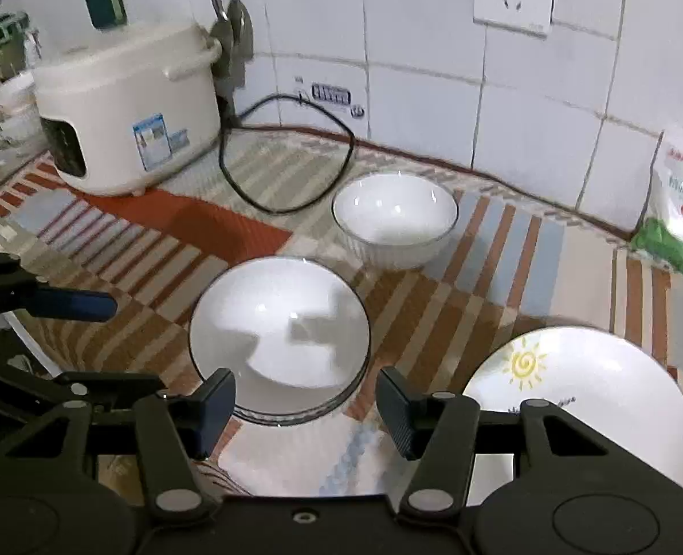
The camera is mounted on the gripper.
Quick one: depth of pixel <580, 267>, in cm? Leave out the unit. 40.9
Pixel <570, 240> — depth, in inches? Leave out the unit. 17.3
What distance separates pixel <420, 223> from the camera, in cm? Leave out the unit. 42.4
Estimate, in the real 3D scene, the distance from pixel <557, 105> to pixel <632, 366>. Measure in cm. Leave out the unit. 30.3
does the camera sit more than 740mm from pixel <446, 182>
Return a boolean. false
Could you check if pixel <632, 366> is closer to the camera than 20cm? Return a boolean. false
